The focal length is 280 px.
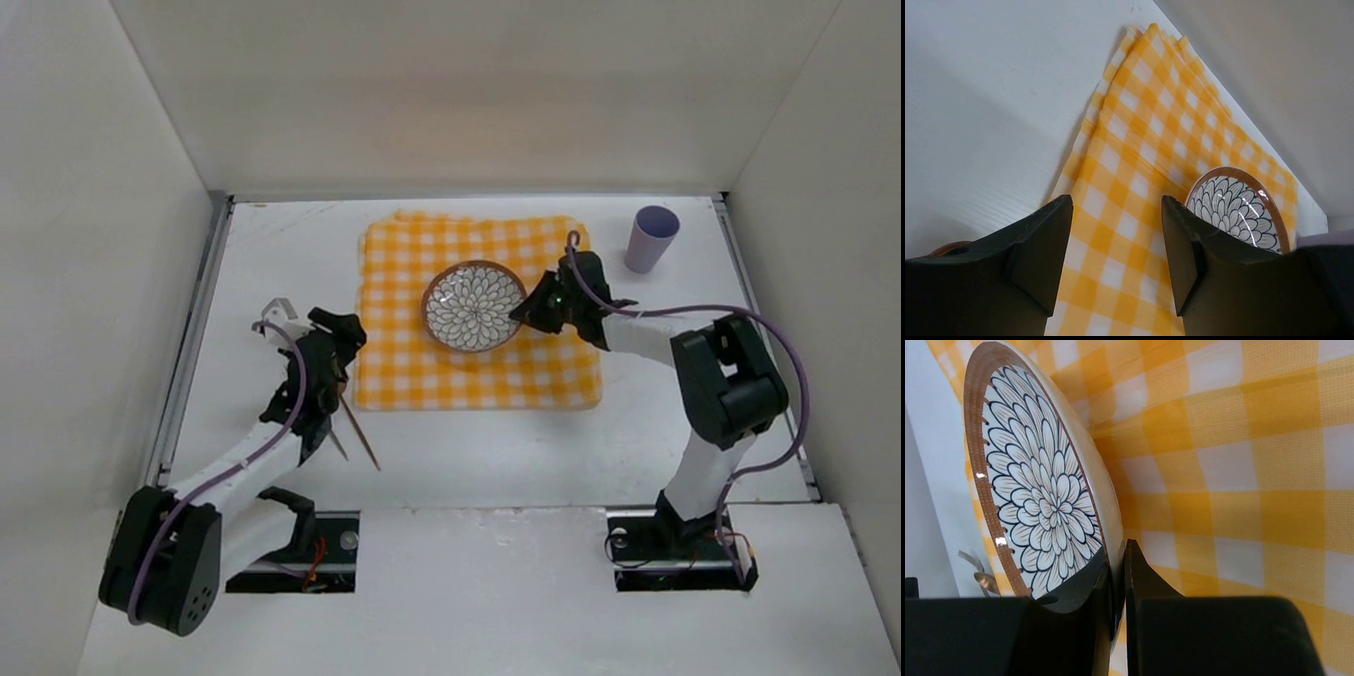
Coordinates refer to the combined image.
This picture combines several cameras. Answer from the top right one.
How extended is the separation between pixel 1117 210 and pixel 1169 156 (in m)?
0.118

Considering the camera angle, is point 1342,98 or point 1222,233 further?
point 1342,98

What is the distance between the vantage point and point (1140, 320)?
271 millimetres

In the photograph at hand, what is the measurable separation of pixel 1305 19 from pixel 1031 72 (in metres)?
0.427

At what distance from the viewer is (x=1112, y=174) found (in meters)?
0.281

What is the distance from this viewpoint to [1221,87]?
0.536m

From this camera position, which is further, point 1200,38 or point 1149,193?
point 1200,38

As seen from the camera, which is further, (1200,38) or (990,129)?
(1200,38)

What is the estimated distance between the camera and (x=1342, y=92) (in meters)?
0.503

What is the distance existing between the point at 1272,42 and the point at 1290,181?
0.882ft

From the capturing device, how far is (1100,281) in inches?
9.96

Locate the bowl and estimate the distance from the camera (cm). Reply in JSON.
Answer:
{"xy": [1238, 206], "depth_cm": 40.9}

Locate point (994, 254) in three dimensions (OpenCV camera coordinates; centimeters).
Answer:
(-3.5, 2.1, 7.0)

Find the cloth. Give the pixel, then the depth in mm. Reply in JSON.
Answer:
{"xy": [1136, 161], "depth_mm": 315}

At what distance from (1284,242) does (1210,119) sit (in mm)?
217

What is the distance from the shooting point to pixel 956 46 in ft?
0.742

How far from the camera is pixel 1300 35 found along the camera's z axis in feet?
1.464

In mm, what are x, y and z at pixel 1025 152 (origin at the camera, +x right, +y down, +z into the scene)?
(-94, -17, 243)

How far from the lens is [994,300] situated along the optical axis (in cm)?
6.3
